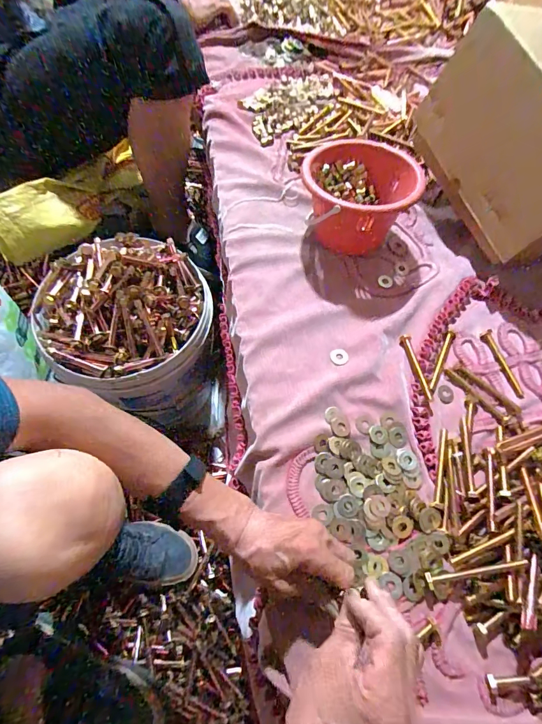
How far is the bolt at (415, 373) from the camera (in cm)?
53.6
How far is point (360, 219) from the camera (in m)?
0.546
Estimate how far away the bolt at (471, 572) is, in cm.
41.2
